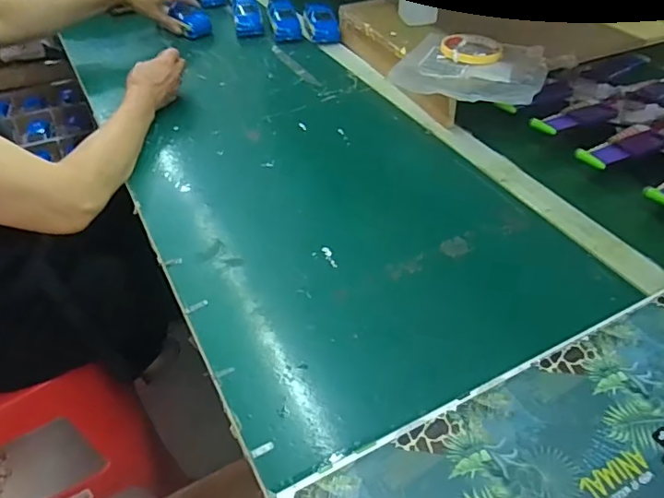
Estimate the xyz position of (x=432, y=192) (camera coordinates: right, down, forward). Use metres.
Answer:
(0.119, -0.067, 0.628)

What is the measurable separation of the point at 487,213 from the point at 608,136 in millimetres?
236

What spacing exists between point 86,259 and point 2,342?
14.7cm

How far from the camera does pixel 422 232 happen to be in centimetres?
58.0

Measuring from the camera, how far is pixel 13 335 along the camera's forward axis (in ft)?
2.295

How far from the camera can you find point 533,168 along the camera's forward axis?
720mm

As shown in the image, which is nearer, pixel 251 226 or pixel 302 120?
pixel 251 226

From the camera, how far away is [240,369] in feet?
1.540

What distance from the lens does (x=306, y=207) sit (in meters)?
0.626

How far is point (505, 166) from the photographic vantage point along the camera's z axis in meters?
0.677

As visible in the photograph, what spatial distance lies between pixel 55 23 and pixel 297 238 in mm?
634

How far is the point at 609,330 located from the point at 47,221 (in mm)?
583

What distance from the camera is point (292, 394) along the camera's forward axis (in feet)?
1.486

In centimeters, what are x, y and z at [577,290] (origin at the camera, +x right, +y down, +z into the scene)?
(24.3, 4.1, 52.4)

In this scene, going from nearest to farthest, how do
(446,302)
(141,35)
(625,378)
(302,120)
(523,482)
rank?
1. (523,482)
2. (625,378)
3. (446,302)
4. (302,120)
5. (141,35)

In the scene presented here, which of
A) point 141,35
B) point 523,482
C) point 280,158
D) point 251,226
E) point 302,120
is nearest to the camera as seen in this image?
point 523,482

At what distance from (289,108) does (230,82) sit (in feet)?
0.464

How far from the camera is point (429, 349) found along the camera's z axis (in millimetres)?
479

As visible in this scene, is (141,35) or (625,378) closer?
(625,378)

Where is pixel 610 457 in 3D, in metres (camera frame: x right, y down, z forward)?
(0.211, 0.158, 0.400)

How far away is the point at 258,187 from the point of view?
0.657m

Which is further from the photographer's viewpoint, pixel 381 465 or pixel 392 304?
pixel 392 304

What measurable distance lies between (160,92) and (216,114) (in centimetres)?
8.3
